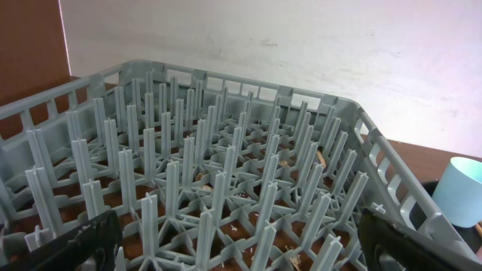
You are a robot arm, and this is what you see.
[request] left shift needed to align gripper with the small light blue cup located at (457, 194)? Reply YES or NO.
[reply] NO
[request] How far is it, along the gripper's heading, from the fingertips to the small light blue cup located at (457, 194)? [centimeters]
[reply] Approx. 20.1 centimeters
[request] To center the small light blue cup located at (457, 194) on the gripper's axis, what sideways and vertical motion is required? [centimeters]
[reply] 30.6 centimeters right, then 15.3 centimeters down
